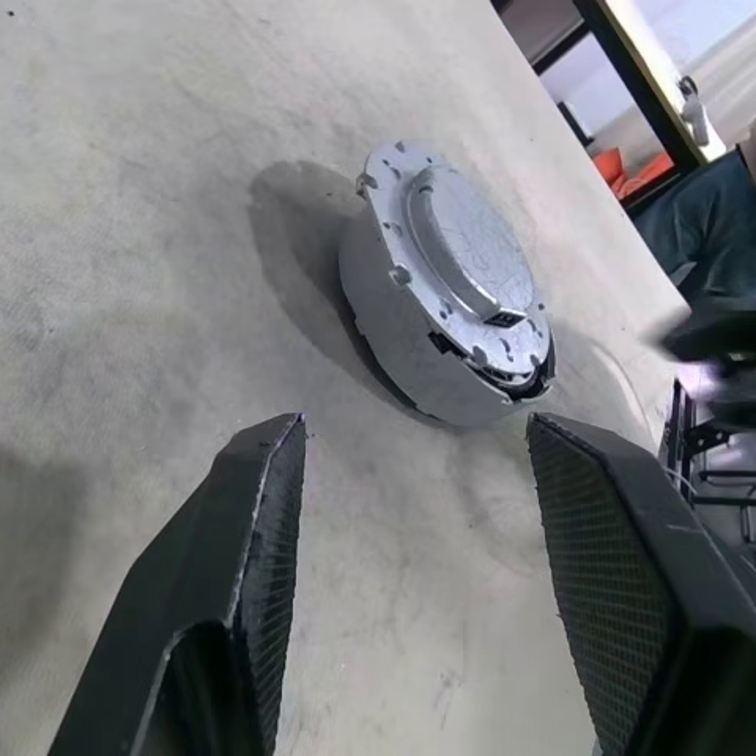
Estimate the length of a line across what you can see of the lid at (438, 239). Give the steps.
Physical span ≈ 9.1 cm
Edge pixels: (380, 147), (527, 379)
Span in pixels = √((527 - 380)² + (379 - 147)²) = 275 px
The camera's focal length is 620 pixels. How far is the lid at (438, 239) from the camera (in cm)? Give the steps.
Distance from the camera = focal length × physical span / span in pixels = 620 × 9.1 / 275 = 20.5 cm
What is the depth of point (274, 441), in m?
0.107
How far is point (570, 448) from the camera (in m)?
0.088
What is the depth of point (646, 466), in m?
0.075
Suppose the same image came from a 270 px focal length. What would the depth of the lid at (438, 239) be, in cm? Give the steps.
Distance from the camera = focal length × physical span / span in pixels = 270 × 9.1 / 275 = 8.9 cm
